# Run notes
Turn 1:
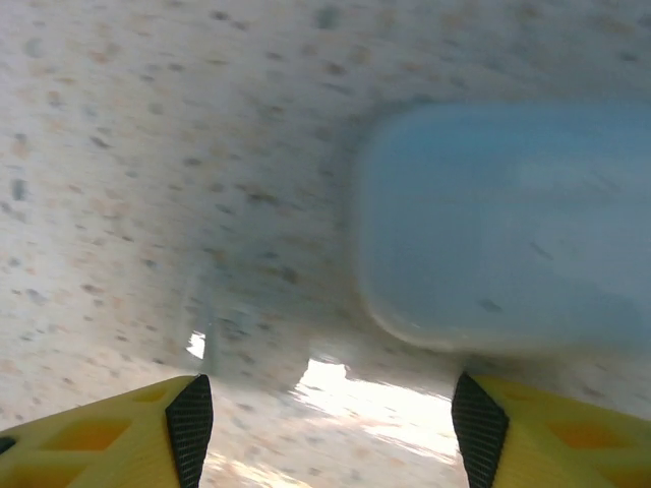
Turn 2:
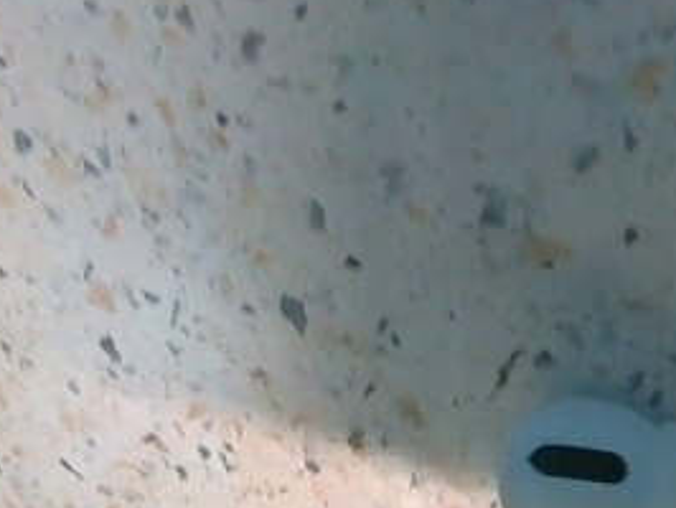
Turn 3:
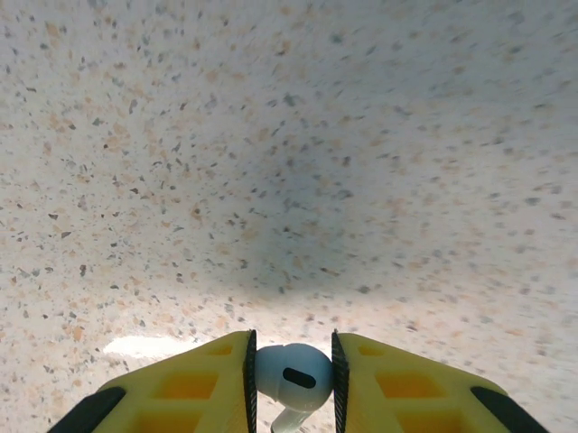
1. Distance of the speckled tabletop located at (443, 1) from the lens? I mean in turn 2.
roughly 9.0 centimeters
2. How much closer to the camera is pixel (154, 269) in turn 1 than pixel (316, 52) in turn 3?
2.4 centimeters
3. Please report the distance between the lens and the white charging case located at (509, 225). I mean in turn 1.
roughly 8.2 centimeters
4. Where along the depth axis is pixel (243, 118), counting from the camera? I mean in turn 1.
roughly 8.6 centimeters
